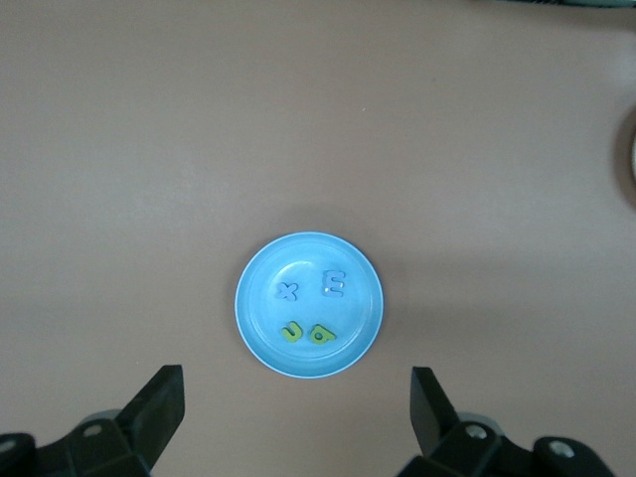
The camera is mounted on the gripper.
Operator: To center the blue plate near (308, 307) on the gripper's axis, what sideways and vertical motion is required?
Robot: left: 0.8 centimetres, then down: 6.2 centimetres
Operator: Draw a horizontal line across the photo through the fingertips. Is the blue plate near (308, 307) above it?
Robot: yes
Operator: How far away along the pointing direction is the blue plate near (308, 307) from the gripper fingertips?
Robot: 37.3 centimetres
